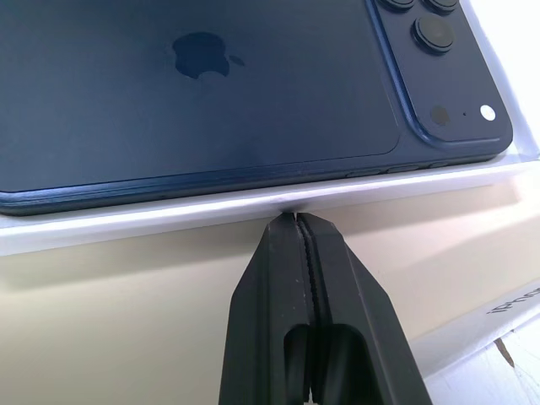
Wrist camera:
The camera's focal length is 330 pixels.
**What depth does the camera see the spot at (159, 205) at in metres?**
0.080 metres

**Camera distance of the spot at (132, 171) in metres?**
0.080 metres

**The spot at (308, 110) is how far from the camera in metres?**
0.096 metres

